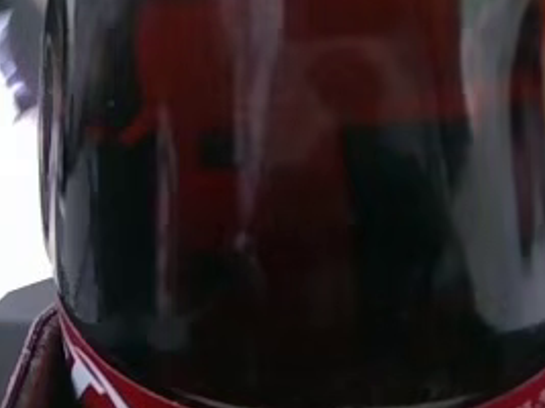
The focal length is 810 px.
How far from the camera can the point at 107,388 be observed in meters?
0.06

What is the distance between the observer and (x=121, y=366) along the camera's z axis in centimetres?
6.2

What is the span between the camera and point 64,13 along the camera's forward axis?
65 mm

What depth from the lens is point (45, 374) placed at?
0.07 meters
